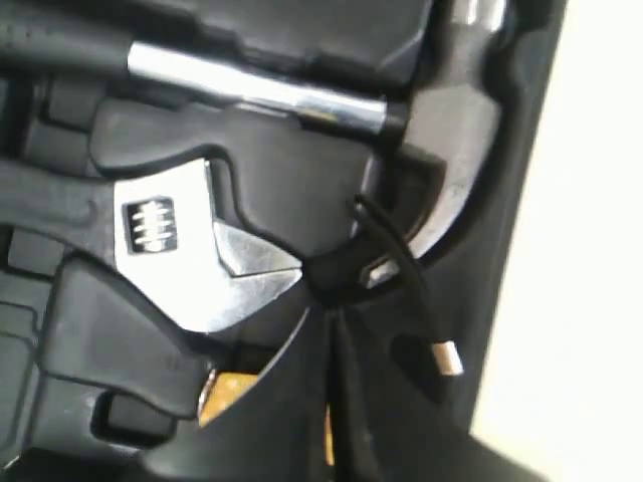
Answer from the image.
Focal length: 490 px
depth difference (the point at (553, 426) farther than the point at (368, 225)) ... 3.5 cm.
which farther the point at (561, 364) vs the point at (17, 428) ... The point at (561, 364).
the point at (170, 427) range from camera ... 15.2 cm.
the point at (49, 79) camera distance ... 14.7 cm.
the point at (254, 247) depth (from camera) ... 13.5 cm.
Distance (the point at (170, 427), the point at (17, 428)) ... 4.5 cm.
